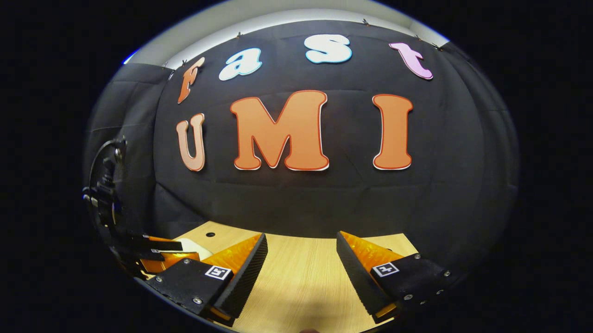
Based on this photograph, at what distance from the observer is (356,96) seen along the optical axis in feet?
1.263

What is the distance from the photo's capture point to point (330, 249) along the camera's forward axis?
50.6 cm

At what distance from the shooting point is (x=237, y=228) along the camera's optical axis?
66.4cm

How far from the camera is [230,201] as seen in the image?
589mm

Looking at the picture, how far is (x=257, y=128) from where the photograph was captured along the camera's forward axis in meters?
0.462

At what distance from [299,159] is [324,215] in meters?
0.259

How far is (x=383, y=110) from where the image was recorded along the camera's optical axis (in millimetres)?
378

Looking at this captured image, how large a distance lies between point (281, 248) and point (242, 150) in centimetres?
46.5

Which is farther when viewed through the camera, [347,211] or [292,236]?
[292,236]

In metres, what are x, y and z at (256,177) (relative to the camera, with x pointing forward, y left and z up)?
(0.515, 0.145, -0.028)

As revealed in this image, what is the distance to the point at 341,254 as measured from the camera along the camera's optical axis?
120 millimetres

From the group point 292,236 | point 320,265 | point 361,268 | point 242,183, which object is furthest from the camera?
point 292,236

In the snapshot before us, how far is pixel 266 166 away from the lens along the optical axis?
1.615 ft

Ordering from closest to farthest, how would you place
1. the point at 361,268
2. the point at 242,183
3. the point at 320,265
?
the point at 361,268 → the point at 320,265 → the point at 242,183

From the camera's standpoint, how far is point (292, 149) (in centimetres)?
45.6

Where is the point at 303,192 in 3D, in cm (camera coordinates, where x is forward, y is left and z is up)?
(50.3, -2.1, -8.6)

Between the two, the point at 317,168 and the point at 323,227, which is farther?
the point at 323,227

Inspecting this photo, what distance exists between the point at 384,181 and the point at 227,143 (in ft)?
1.922

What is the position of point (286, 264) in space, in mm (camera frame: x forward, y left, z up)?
(432, 41, -387)

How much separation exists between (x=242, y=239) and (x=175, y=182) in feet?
1.697

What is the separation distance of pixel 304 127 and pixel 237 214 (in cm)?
51.2

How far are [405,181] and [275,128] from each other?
0.496 meters

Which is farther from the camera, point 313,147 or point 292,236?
point 292,236
